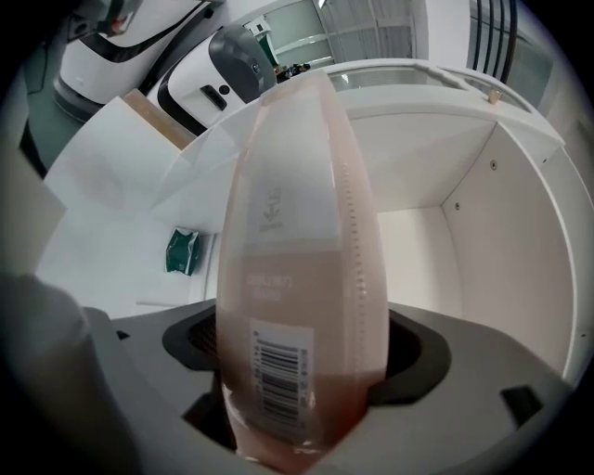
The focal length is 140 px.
Between the point at (331,244) and the point at (194,213), what's the distance?
[A] 40 centimeters
[B] 11 centimeters
[C] 21 centimeters
[D] 79 centimeters
A

Going by depth from the camera, is the point at (398,152) the nearer one relative to the point at (222,158)?
[A] No
[B] Yes
B

In this picture, how far from the camera is the point at (194,213)?
[A] 17 centimeters
[B] 4 centimeters
[C] 33 centimeters
[D] 8 centimeters
C

What depth does the camera see the point at (331,244) at?
[A] 8 centimeters
[B] 14 centimeters
A

The point at (326,169) to the point at (398,152), how far?
[A] 28 centimeters
[B] 15 centimeters
[C] 8 centimeters
[D] 54 centimeters
B

What depth would a depth sensor at the camera report for the point at (326,169)?
[A] 19 centimeters
[B] 9 centimeters
[C] 4 centimeters
[D] 2 centimeters
B

